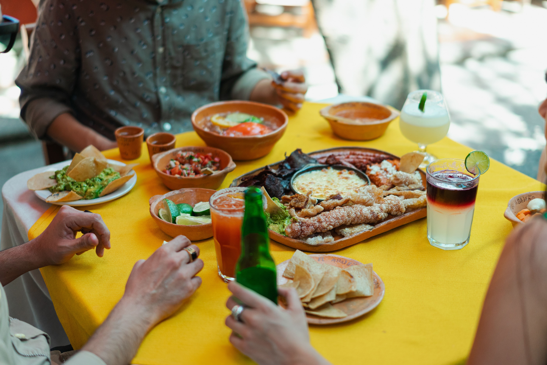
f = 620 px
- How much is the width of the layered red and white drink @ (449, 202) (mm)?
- Approx. 75 mm
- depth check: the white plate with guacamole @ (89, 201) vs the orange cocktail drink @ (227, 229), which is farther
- The white plate with guacamole
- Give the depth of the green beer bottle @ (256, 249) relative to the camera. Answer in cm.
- Approx. 80.2 cm
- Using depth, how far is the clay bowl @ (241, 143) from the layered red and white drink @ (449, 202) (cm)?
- Approx. 47.3 cm
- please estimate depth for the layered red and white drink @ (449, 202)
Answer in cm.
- Approx. 99.8 cm
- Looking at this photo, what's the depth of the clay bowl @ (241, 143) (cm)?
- Approx. 129.2 cm
